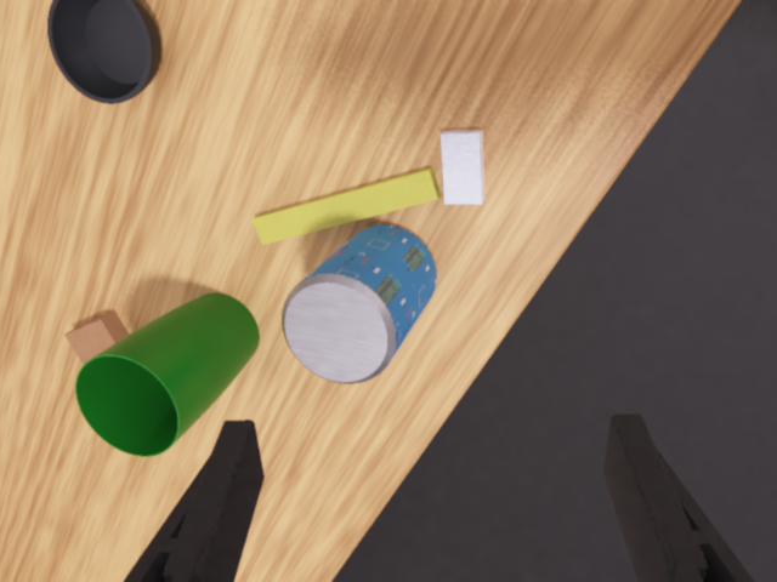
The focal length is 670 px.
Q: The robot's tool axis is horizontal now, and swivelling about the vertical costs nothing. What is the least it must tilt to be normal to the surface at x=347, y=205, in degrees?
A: 90 degrees.
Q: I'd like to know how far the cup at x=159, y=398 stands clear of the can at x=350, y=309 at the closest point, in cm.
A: 8.5 centimetres.
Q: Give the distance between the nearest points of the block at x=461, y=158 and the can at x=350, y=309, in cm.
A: 3.6 centimetres.
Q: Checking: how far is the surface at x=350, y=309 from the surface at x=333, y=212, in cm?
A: 11.5 centimetres.
